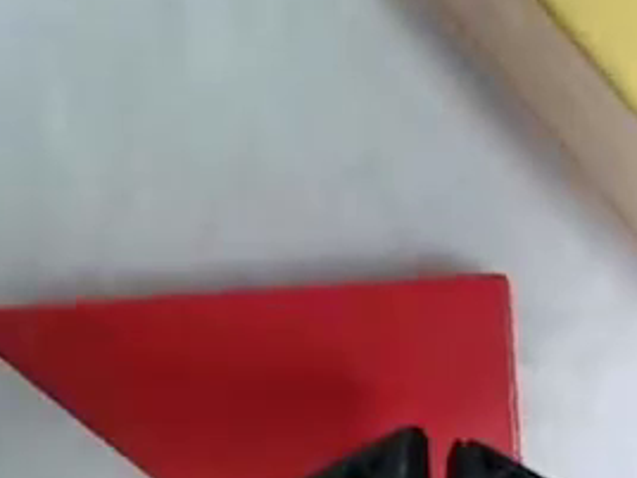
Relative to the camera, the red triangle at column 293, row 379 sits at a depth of 14.3 cm.
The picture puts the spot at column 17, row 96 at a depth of 14.5 cm.
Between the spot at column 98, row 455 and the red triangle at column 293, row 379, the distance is 2.8 cm.
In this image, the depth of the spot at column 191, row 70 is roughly 14.5 cm.
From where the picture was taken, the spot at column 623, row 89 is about 14.1 cm away.
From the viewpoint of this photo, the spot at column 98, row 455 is 14.7 cm away.
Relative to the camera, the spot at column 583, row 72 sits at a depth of 14.2 cm.
